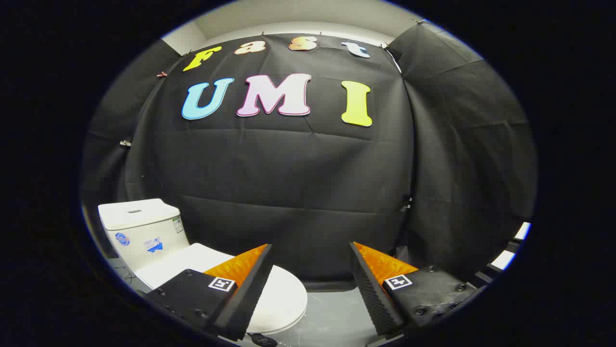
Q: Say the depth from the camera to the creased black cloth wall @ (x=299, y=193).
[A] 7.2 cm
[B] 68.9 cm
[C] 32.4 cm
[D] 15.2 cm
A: [B]
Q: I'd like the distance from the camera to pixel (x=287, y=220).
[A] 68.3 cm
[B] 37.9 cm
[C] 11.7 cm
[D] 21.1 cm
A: [A]
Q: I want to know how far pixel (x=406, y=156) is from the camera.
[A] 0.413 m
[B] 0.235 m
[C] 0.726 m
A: [C]
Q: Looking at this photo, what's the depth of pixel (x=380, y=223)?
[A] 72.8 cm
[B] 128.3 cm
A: [A]
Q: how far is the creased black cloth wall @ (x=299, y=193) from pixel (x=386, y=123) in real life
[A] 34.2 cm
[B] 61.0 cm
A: [B]
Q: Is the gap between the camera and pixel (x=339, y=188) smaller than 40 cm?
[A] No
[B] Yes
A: [A]
